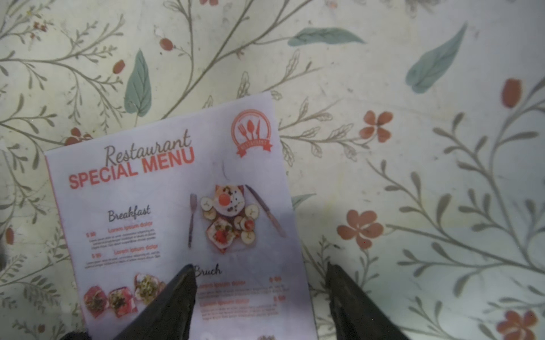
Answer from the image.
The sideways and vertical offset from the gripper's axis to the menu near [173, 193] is 52 mm left and 27 mm up.
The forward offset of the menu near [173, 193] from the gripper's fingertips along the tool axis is 28 mm.
